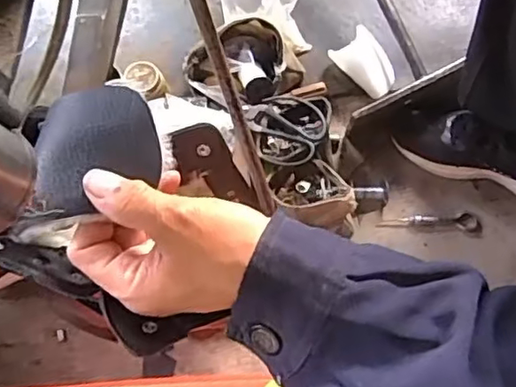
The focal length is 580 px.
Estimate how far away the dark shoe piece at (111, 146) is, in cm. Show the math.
Edge pixels: (94, 88), (94, 214)
True span parallel to the image plane ≈ 7.5 cm
Apparent span = 214 - 88 = 126 px
Distance = focal length · true span / apparent span = 580 · 7.5 / 126 = 34.5 cm
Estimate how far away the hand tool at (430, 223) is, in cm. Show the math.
Edge pixels: (380, 221), (482, 228)
True span parallel to the image plane ≈ 13.8 cm
Apparent span = √((482 - 380)² + (228 - 221)²) = 102 px
Distance = focal length · true span / apparent span = 580 · 13.8 / 102 = 78.5 cm
